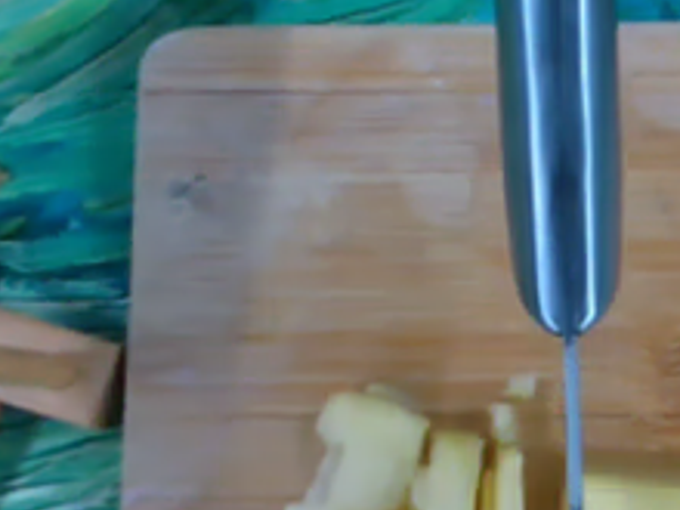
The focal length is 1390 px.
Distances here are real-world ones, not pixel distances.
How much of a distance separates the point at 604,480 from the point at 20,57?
0.182 metres

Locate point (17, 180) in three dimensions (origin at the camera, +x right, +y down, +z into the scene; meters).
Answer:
(-0.080, -0.019, 0.372)

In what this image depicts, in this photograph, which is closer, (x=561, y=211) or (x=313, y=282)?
(x=561, y=211)

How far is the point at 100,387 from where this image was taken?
0.354 metres

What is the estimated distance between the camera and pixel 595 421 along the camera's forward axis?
328mm

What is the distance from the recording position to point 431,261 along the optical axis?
340 mm

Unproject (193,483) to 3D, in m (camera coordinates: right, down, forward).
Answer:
(-0.034, 0.054, 0.346)

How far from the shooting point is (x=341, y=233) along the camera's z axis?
0.345 m

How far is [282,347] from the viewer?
34.5 cm

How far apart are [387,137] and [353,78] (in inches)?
0.68

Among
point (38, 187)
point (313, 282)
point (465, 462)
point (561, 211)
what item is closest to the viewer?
point (561, 211)

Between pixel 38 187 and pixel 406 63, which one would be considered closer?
pixel 406 63

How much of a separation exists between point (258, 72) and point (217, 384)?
0.077 m

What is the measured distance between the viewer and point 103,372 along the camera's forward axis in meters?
0.354

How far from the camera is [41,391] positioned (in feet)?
1.158

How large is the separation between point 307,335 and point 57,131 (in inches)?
3.36

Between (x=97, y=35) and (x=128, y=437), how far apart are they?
102mm

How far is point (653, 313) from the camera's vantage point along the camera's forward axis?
327 millimetres

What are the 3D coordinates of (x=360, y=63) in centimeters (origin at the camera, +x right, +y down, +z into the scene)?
(0.5, -4.8, 35.0)

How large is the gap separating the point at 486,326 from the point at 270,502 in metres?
0.065

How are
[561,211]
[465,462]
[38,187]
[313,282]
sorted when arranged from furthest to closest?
[38,187]
[313,282]
[465,462]
[561,211]

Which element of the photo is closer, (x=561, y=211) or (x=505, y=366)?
(x=561, y=211)

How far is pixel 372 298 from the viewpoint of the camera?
0.342 meters
